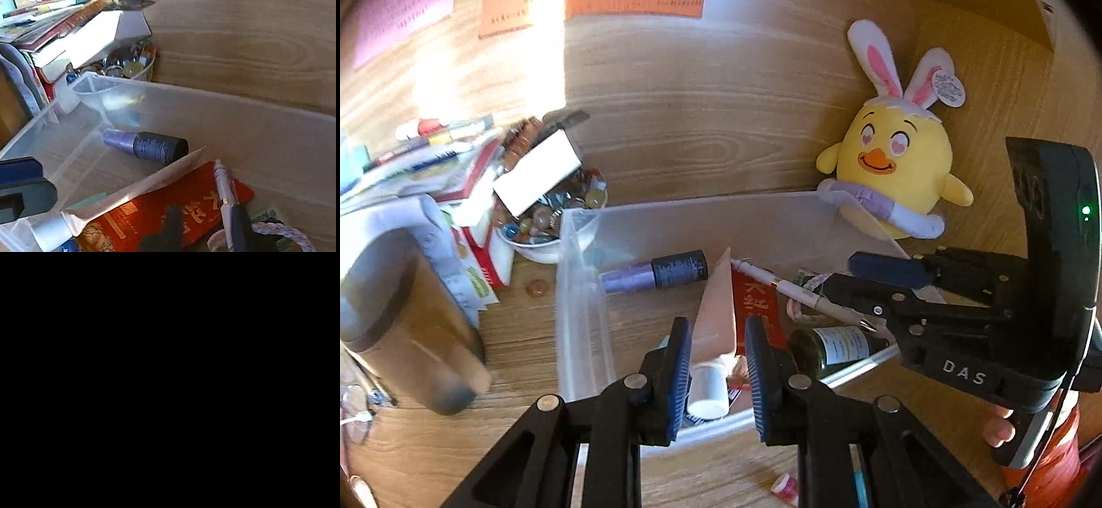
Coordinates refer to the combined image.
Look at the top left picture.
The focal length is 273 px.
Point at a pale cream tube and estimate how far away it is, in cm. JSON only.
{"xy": [120, 199], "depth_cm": 18.6}
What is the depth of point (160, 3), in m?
0.277
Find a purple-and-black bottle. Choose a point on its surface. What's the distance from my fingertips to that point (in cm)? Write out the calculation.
Where the fingertips would meet: at (206, 221), depth ≈ 12.9 cm
Purple-and-black bottle: at (145, 145), depth ≈ 23.2 cm
Forward = object depth - fingertip depth = 23.2 - 12.9 = 10.3 cm
Right of the fingertips ≈ -5.2 cm
Down from the fingertips ≈ -3.7 cm
Distance = sqrt(forward^2 + right^2 + down^2) = sqrt(10.3^2 + (-5.2)^2 + (-3.7)^2) = 12.1 cm
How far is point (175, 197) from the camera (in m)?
0.205
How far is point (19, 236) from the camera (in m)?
0.200
